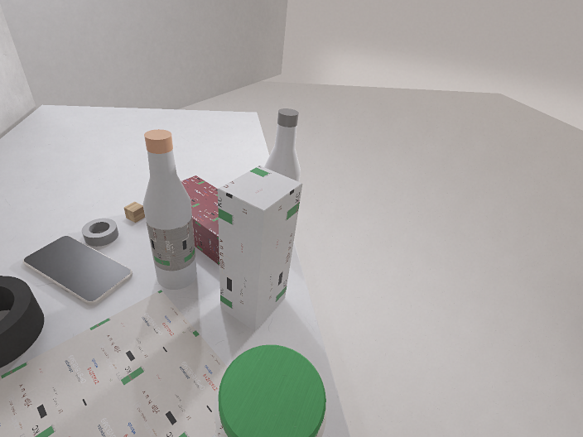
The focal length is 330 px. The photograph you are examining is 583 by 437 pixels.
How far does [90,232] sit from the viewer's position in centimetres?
53.4

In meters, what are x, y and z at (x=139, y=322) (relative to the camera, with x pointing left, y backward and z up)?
(0.205, -0.434, -0.140)

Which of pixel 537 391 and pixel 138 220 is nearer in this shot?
pixel 138 220

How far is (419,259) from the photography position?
1918 mm

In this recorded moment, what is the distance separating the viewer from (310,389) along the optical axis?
9.98 inches

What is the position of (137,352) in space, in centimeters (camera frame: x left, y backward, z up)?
(19.2, -39.9, -16.7)

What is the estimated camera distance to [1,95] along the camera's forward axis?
32.94 inches

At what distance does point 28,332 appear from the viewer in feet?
1.25

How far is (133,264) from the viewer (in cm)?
51.5

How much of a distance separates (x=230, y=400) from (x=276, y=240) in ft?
0.59

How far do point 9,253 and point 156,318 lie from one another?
0.28m

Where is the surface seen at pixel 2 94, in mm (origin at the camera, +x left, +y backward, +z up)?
(766, -843, 327)

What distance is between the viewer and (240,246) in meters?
0.37

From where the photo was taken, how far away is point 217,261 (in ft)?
1.75

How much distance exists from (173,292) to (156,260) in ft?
0.19

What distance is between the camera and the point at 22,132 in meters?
0.83

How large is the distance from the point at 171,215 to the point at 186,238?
0.05 metres

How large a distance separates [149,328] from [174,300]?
5.3 centimetres

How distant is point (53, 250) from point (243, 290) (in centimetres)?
33.4
